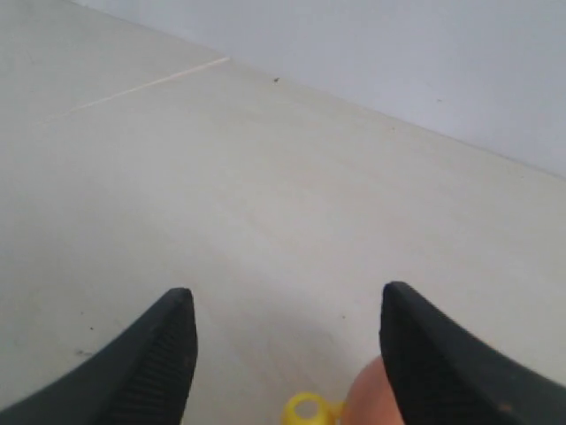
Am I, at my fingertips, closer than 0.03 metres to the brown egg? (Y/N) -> N
